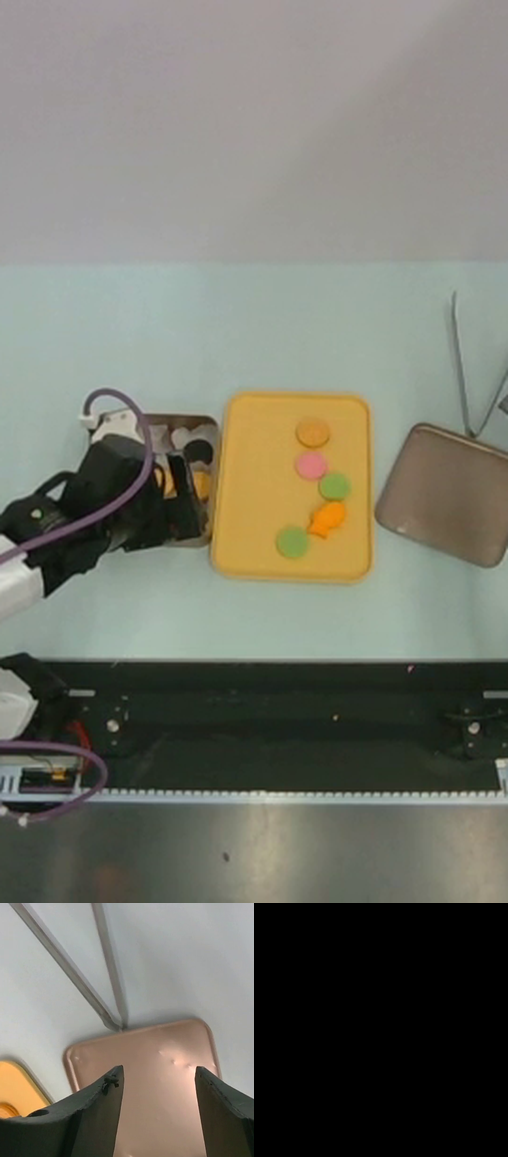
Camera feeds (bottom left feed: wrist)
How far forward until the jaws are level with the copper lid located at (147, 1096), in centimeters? approx. 4.6 centimeters
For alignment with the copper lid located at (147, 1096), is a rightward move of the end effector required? no
